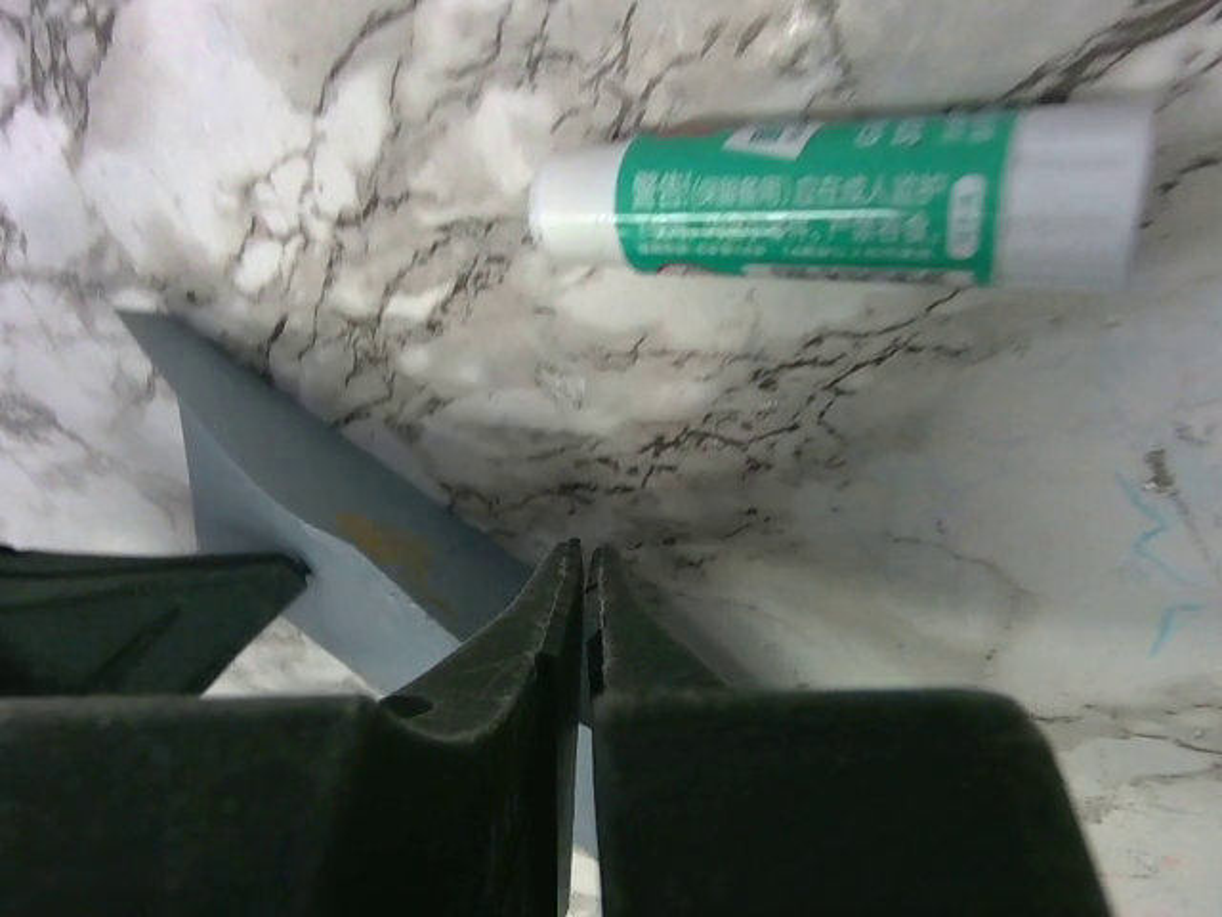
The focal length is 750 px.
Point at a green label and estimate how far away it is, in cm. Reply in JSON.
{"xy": [888, 199], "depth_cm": 8.2}
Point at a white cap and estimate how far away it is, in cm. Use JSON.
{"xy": [1079, 157], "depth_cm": 7.4}
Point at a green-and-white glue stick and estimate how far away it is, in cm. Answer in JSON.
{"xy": [1003, 199], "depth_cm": 7.7}
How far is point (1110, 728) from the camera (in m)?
0.13
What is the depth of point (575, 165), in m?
0.11
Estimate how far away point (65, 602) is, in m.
0.21
